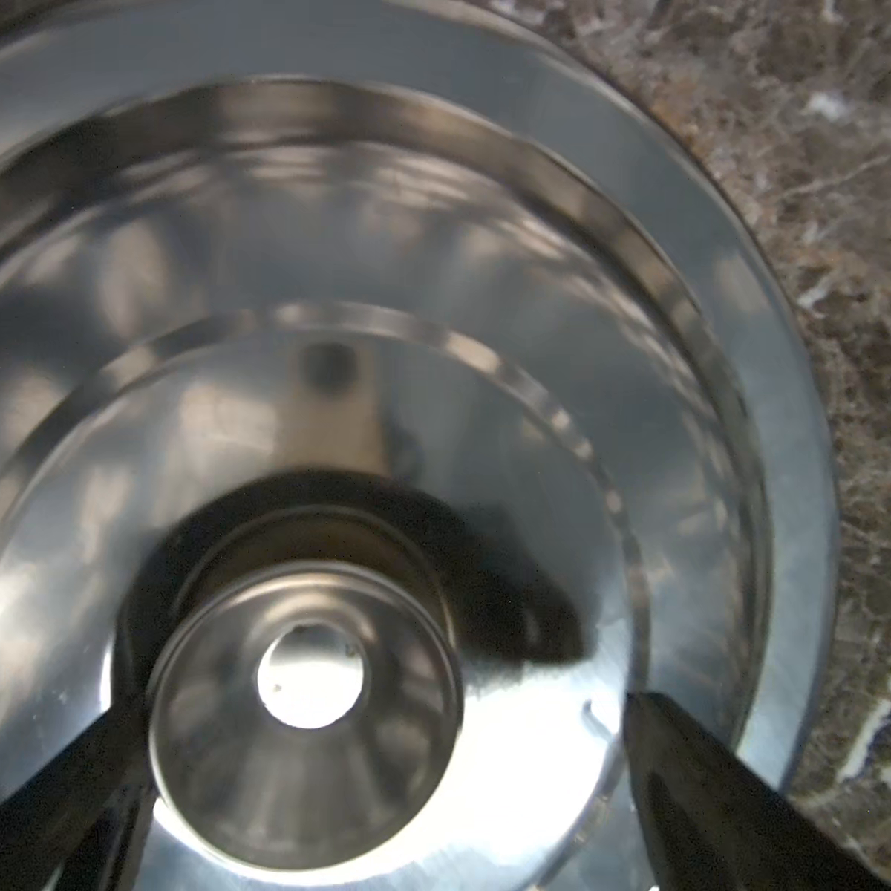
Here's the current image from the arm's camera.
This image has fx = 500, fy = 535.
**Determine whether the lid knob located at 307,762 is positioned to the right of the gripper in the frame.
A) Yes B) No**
B

